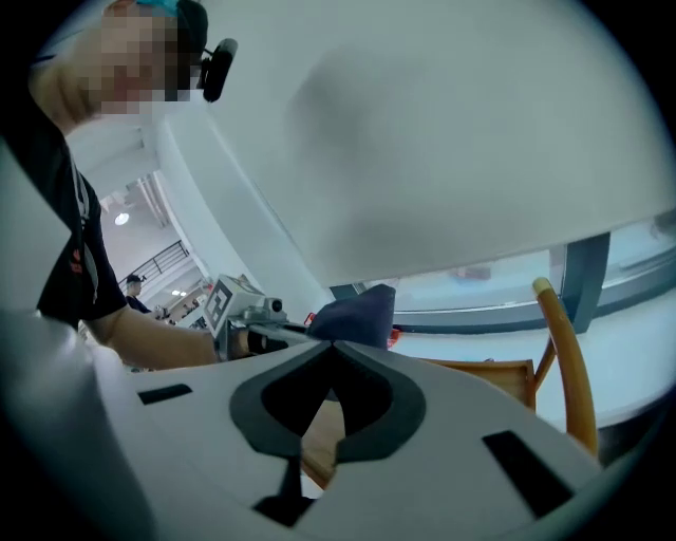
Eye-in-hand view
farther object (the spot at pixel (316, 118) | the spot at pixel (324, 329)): spot at pixel (316, 118)
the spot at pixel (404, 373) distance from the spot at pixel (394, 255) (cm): 38
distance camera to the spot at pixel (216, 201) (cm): 51
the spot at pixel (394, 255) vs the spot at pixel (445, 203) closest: spot at pixel (445, 203)
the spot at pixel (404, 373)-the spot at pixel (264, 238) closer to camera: spot at pixel (404, 373)
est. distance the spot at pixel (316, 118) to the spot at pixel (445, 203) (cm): 37
